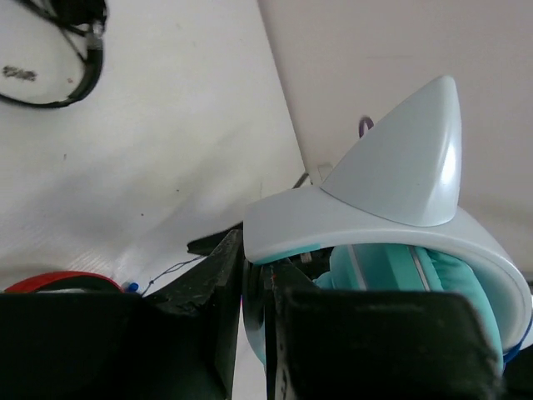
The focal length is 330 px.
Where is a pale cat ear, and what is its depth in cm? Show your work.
Pixel: (398, 175)
Edge pixels: (377, 123), (457, 204)
Span in the image = √((457 - 377)² + (204 - 123)²) = 114 px
Physical span ≈ 3.8 cm
Distance from the camera = focal length × physical span / span in the image = 330 × 3.8 / 114 = 11.0 cm
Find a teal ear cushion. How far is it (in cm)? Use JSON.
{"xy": [360, 267], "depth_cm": 12.9}
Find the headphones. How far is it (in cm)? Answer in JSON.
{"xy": [67, 14], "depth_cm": 33.2}
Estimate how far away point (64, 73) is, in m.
0.358
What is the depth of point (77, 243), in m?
0.362
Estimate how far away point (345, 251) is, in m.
0.135
